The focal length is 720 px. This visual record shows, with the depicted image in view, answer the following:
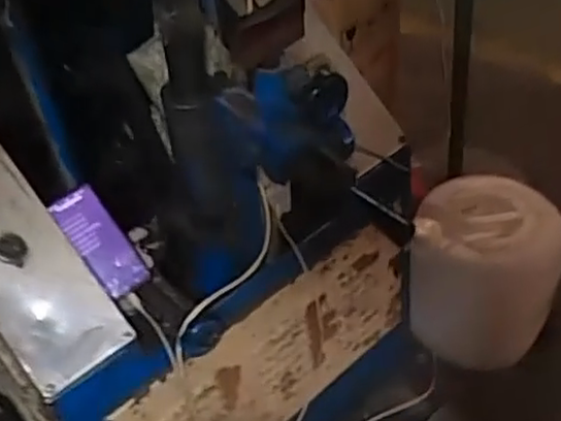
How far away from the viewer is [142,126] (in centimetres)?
113.6

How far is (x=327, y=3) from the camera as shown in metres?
1.34

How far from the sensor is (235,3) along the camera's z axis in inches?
46.19

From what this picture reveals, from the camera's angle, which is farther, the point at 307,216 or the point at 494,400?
the point at 494,400

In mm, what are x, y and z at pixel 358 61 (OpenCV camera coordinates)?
(168, -321, 1538)

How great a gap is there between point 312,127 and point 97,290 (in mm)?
360

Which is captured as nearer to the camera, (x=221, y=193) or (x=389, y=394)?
(x=221, y=193)

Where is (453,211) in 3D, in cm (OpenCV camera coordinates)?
(36.8, 0.1, 151.2)

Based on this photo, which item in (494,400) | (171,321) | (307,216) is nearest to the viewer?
(171,321)

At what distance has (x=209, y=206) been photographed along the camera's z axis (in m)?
1.03

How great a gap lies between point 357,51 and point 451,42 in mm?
496

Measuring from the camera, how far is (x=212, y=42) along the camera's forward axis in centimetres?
101.1

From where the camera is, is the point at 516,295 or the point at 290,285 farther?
the point at 516,295

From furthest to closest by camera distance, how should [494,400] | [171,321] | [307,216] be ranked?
[494,400], [307,216], [171,321]

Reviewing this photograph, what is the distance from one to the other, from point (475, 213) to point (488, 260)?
0.12 meters

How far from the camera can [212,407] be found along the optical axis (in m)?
1.06

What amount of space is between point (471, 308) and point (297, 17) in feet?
3.03

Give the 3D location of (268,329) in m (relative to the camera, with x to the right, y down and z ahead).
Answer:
(-0.018, 0.177, 1.065)

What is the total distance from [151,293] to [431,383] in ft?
2.38

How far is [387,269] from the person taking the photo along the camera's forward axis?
4.093ft

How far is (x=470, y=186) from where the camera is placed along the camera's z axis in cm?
154.9

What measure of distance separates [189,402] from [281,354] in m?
0.17

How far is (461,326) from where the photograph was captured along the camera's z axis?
1.45 meters
